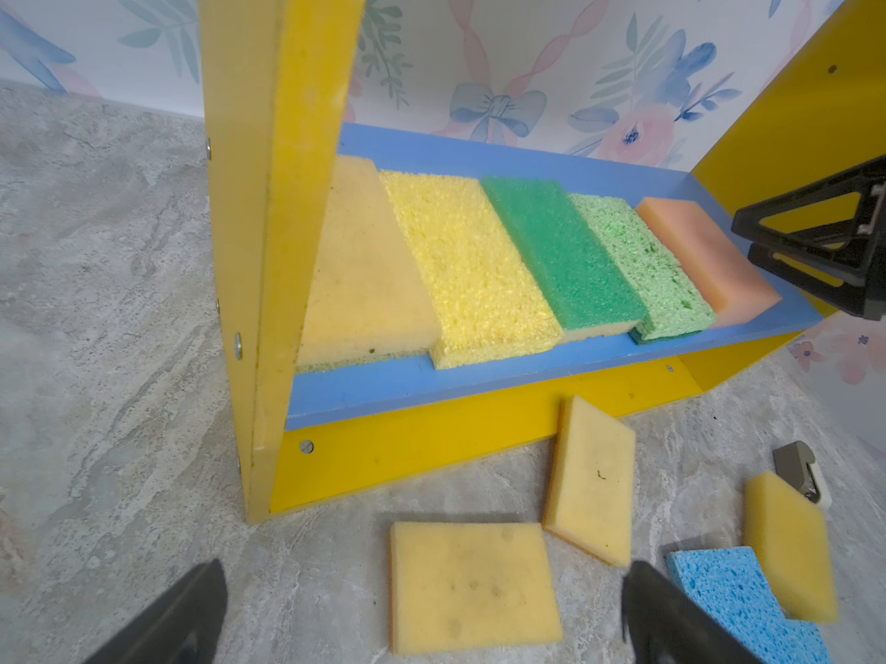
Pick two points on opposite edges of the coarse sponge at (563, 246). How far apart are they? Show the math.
Physical size ≈ 11.6 cm
Opposite edges: (528, 180), (610, 335)
Apparent size = √((610 − 528)² + (335 − 180)²) = 175 px
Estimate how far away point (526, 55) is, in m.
0.528
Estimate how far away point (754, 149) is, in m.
0.421
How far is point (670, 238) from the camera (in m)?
0.307
